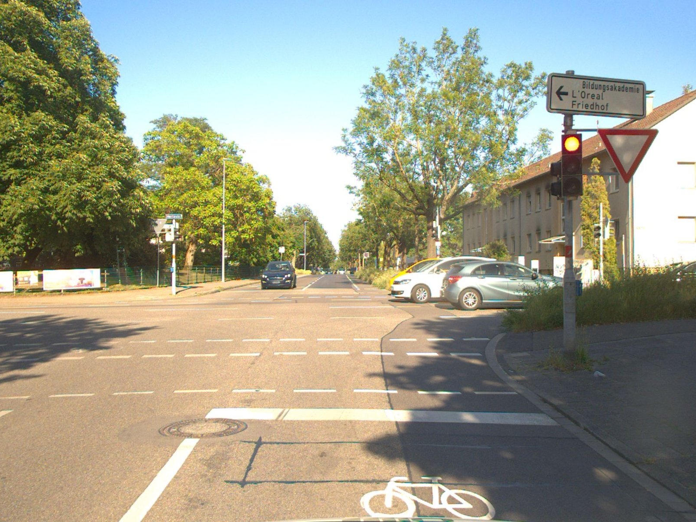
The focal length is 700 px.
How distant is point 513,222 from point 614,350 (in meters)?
47.0

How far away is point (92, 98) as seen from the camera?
1335 inches

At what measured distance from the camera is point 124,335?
14538mm

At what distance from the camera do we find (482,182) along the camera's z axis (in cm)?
3455

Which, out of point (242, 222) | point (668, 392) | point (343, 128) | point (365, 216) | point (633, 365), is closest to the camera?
point (668, 392)

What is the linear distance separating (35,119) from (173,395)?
1010 inches

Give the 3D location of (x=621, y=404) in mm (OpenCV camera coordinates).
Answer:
(2818, 1411, 7195)

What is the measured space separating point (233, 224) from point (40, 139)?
2724cm

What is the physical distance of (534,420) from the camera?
6672 mm

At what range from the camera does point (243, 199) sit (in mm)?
53412

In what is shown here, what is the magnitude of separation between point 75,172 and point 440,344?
20.9m

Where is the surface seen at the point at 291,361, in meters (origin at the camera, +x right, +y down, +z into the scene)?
(-0.83, 1.41, 10.34)

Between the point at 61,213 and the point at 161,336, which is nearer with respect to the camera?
the point at 161,336

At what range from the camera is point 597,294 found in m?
14.4

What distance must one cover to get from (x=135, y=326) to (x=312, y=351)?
724 cm

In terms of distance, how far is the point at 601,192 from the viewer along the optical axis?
1308 inches

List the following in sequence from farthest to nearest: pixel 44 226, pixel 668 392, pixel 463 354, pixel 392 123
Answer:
pixel 392 123
pixel 44 226
pixel 463 354
pixel 668 392

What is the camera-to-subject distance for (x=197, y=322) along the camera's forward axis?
17.7m

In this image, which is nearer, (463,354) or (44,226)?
(463,354)

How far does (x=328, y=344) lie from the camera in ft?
40.7

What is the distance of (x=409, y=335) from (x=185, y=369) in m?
5.41

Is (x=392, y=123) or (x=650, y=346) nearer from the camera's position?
(x=650, y=346)

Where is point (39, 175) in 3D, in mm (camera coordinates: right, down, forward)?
(-13104, -3461, 30045)
